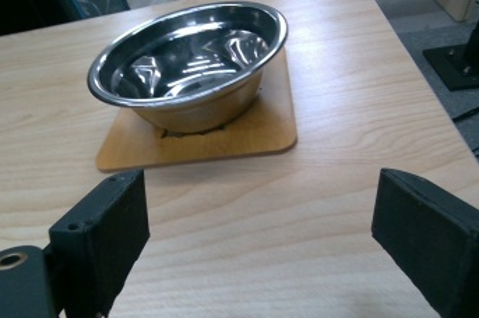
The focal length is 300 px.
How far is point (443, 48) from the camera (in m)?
1.278
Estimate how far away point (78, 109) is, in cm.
27.5
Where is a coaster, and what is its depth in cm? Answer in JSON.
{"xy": [259, 134], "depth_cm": 19.6}
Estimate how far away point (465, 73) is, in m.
1.144
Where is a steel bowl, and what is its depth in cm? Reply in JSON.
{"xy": [178, 71], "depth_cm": 25.3}
